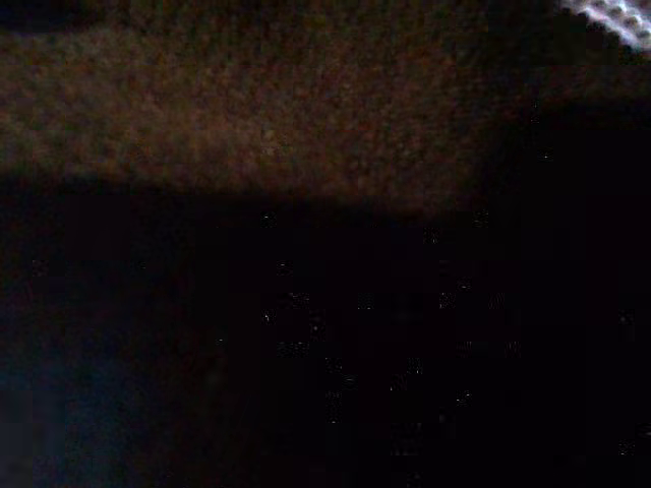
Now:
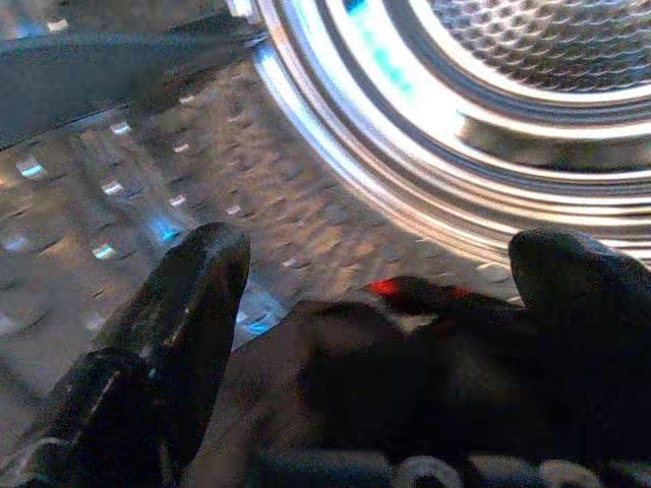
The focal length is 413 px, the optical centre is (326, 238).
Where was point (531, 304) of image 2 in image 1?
on the gripper
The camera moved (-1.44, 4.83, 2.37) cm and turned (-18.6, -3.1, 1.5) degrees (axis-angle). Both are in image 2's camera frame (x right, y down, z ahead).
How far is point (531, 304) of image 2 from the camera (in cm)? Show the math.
In image 1: it moves with the camera, so can't triangulate
Depth by eye ≈ 9.9 cm
